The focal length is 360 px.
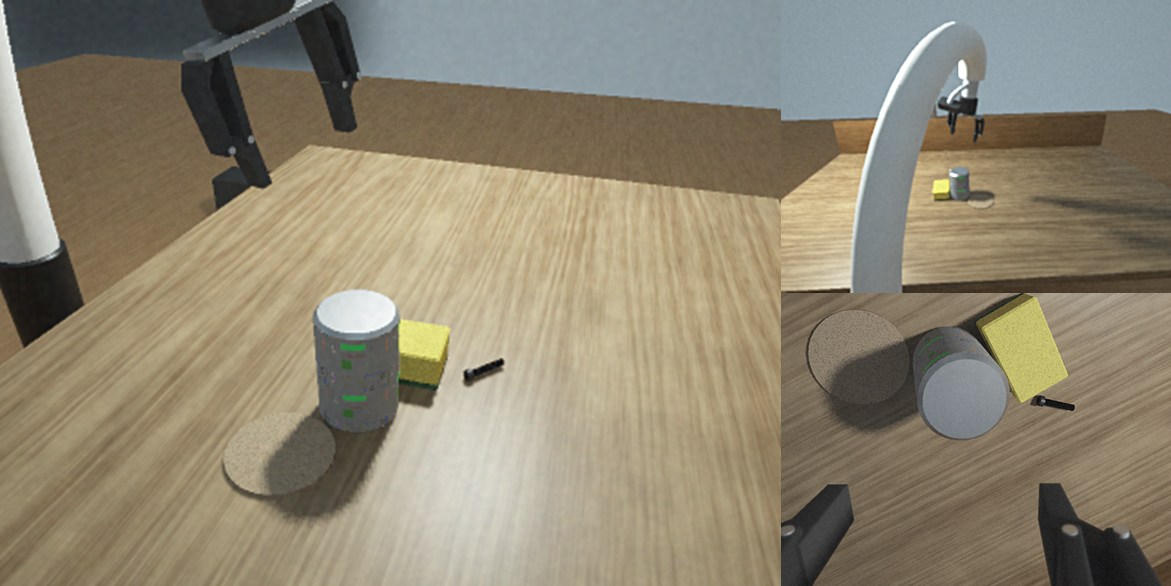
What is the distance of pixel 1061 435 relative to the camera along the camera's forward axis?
442 mm

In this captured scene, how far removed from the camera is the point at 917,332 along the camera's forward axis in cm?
35.2

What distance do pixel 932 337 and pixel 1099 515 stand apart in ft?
1.180

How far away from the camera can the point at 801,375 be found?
35.1cm

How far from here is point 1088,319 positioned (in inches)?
14.88

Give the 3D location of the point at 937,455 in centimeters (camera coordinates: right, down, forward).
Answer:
(-4.5, 1.9, 42.2)

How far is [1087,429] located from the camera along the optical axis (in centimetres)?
44.5

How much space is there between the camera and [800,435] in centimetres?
38.0

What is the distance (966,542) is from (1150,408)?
0.301 m

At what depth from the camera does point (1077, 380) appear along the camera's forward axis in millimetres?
410

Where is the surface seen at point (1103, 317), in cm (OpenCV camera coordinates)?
(13.9, -13.2, 38.0)

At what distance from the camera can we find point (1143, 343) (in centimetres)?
40.3

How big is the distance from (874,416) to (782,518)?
0.167m

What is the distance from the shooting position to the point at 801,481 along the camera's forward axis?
405 mm

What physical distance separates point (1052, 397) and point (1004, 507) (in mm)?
164

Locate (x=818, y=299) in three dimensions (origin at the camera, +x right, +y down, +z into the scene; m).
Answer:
(-0.142, -0.127, 0.323)

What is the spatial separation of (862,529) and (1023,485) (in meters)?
0.211
